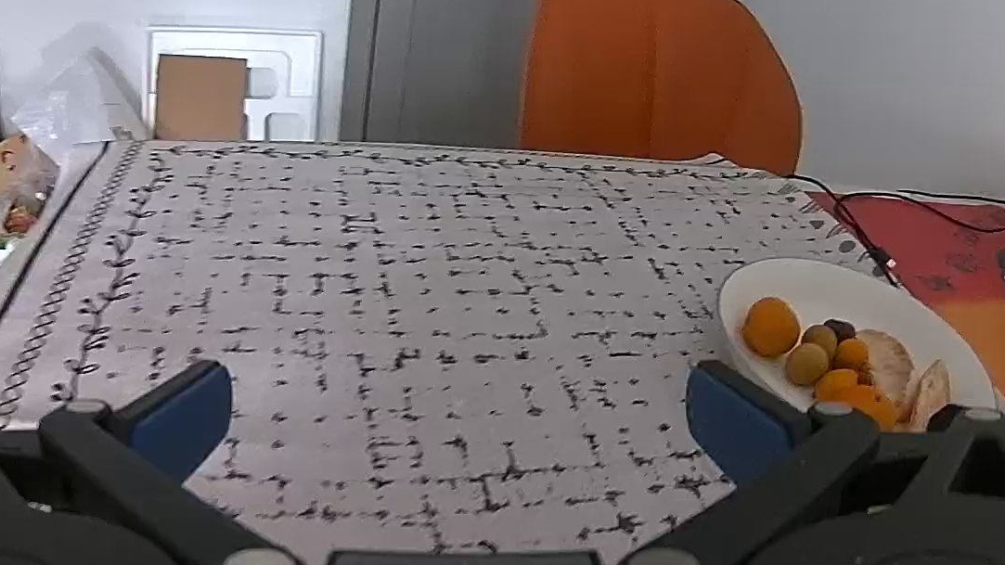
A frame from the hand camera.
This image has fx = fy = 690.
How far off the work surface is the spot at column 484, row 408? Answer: Its height is 0.0 cm.
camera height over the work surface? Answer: It's 24.8 cm up.
